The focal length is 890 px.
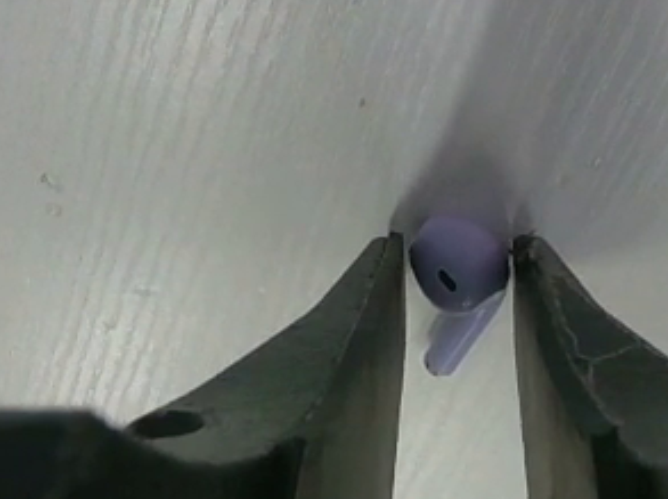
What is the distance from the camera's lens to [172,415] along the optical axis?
0.081m

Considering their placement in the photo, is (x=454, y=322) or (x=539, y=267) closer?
(x=539, y=267)

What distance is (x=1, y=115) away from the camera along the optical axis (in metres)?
0.153

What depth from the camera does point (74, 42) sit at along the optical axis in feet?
0.468

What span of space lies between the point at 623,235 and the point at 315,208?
51 mm

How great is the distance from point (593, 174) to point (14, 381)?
0.120 meters

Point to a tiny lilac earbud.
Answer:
[454, 265]

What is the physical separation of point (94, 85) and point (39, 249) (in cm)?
3.6

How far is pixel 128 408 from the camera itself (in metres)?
0.185

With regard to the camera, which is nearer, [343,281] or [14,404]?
[343,281]

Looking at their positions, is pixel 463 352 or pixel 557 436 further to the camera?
pixel 463 352

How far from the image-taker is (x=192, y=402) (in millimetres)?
86

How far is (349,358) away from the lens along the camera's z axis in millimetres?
95

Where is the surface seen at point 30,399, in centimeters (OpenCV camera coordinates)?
(-5.9, 2.9, 18.9)

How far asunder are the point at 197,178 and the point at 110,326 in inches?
1.52

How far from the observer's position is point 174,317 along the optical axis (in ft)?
0.558

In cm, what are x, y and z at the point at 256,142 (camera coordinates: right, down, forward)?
(-1.2, -1.7, 14.6)

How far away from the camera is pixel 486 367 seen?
0.163m
